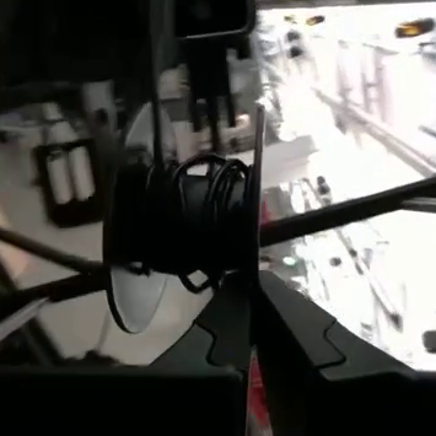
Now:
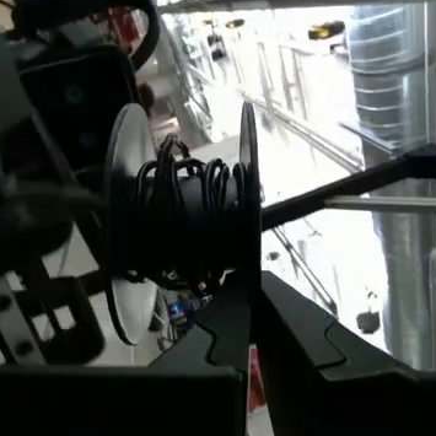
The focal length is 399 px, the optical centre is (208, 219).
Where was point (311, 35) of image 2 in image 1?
[398, 32]
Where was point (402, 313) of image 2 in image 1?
out of view
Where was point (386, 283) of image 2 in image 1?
out of view
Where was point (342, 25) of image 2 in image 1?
[433, 22]
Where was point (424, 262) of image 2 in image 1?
out of view
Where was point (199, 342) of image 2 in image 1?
on the gripper
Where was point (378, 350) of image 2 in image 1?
on the gripper
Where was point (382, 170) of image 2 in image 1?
out of view
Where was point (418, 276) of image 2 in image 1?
out of view
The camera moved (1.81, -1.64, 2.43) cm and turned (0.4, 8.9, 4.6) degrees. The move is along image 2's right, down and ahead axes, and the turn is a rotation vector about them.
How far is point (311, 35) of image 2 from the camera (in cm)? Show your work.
Match in image 1: (398, 32)
Lens distortion: small
With the camera's turn undone = (398, 32) rotated by (-0.4, -8.9, -4.6) degrees = (312, 34)
Shift in x = 312 - 311 = 1 px, too small to triangulate
Estimated depth ≈ 355.0 cm
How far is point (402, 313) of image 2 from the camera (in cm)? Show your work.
Match in image 1: out of view, so can't triangulate
Estimated depth ≈ 333.1 cm
